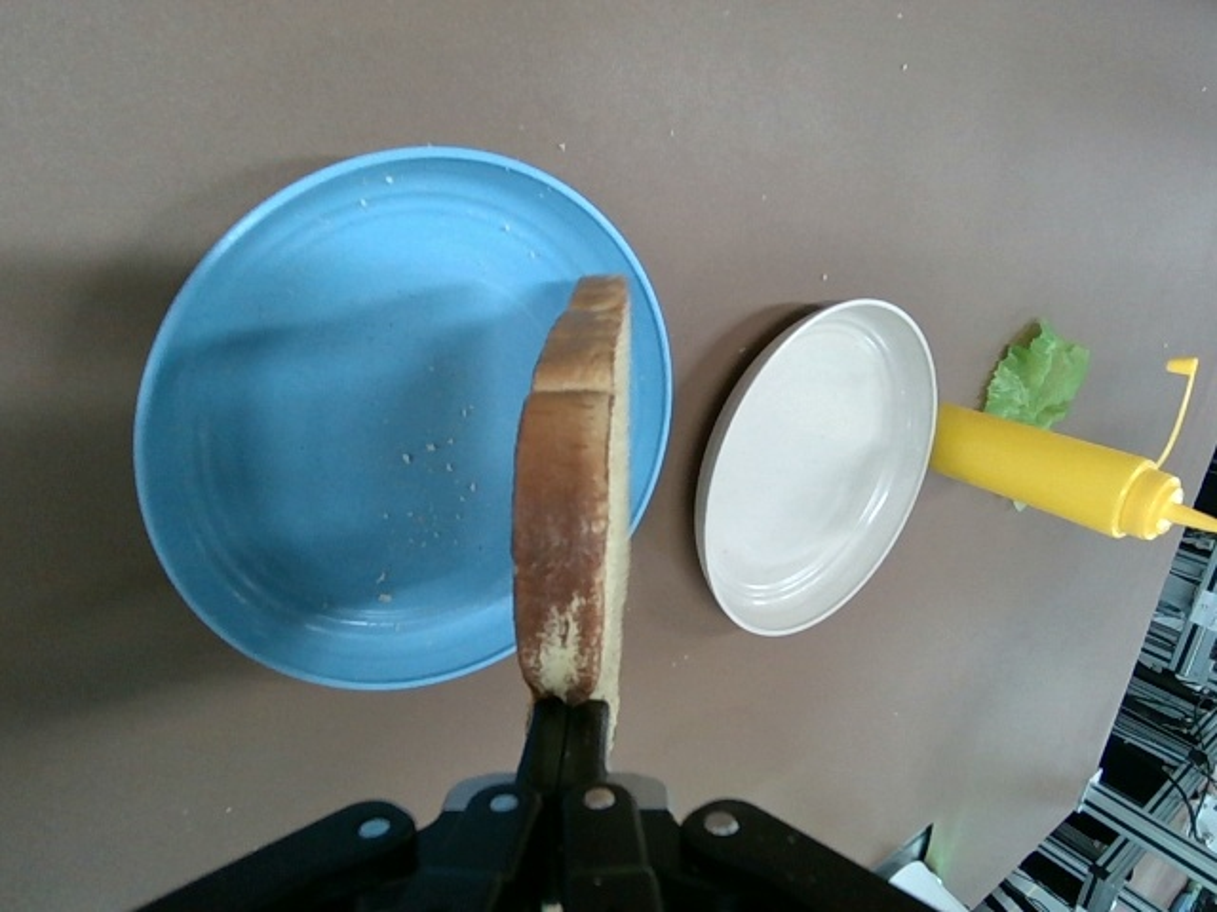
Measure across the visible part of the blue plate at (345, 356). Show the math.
Real size ≈ 19.4 cm
Edges: (198, 615), (596, 211)
Size in pixels = √((596 - 198)² + (615 - 211)²) = 567 px
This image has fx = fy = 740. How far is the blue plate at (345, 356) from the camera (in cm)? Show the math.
Depth = focal length · real size / size in pixels = 740 · 19.4 / 567 = 25.3 cm
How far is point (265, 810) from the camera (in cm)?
29.7
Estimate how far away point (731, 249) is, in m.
0.354
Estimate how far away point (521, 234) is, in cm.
27.4
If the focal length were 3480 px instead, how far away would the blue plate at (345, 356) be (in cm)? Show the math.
Depth = focal length · real size / size in pixels = 3480 · 19.4 / 567 = 119.1 cm
